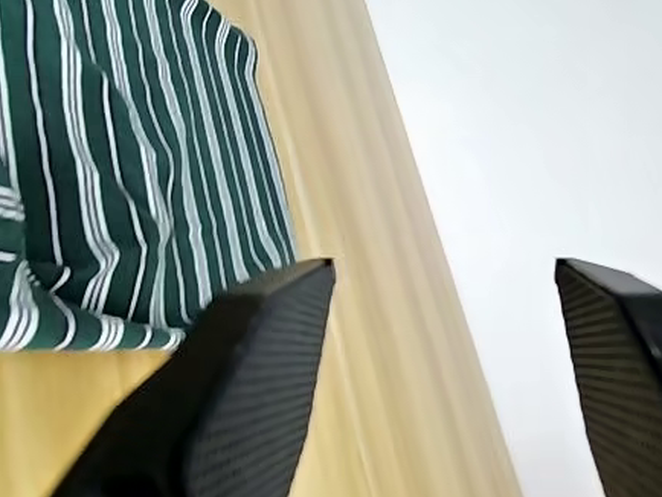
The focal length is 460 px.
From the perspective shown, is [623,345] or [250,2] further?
[250,2]

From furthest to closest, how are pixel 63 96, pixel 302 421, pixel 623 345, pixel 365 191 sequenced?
pixel 365 191 > pixel 63 96 > pixel 302 421 > pixel 623 345

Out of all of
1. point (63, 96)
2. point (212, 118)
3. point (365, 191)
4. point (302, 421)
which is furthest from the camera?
point (365, 191)

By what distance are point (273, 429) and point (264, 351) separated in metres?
0.014

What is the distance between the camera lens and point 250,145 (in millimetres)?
373

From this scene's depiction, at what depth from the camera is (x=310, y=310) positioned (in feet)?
0.294

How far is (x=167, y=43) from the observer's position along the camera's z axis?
0.323 metres

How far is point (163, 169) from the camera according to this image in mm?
280

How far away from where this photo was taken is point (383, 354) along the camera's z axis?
1.471 feet

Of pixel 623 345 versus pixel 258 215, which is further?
pixel 258 215

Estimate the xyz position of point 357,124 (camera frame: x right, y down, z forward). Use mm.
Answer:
(34, -157, 582)

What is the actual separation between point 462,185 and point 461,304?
6.97 inches

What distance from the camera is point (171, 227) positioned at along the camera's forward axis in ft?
0.891

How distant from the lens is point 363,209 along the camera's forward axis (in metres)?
0.519

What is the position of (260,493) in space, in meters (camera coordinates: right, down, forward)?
(-0.010, 0.036, 0.072)

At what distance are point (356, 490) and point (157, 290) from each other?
213mm

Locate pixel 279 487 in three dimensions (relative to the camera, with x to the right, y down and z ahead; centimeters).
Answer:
(-0.8, 3.9, 7.8)

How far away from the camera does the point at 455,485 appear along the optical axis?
0.484 m

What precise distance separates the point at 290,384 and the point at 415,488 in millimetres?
394

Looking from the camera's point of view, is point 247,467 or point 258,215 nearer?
point 247,467

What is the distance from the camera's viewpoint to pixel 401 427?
434 mm

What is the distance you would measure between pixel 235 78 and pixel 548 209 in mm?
446

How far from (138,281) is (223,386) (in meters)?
0.192
